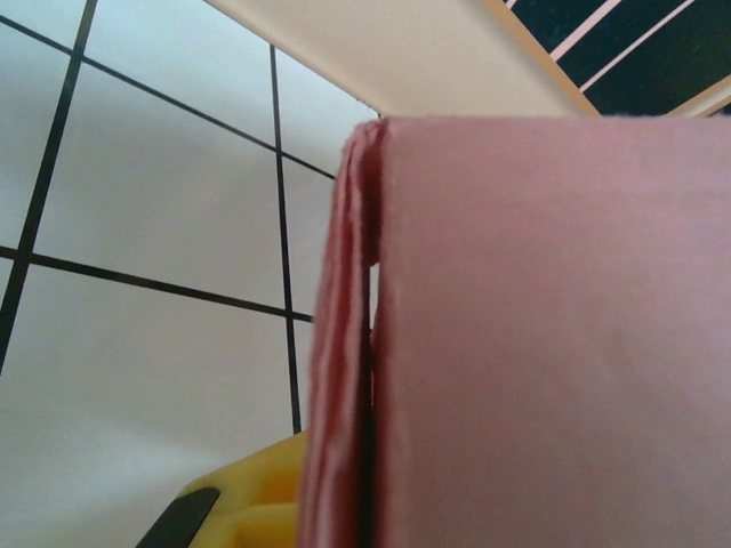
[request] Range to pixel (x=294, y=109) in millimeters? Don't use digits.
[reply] two hundred eighty-two millimetres
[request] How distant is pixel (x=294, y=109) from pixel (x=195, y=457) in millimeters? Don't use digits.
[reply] two hundred twelve millimetres
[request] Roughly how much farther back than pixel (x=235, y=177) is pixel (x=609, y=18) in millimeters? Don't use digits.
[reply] one hundred forty millimetres
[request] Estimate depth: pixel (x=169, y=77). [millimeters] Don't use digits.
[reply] two hundred twenty millimetres
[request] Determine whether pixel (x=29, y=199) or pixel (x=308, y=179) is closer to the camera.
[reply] pixel (x=29, y=199)
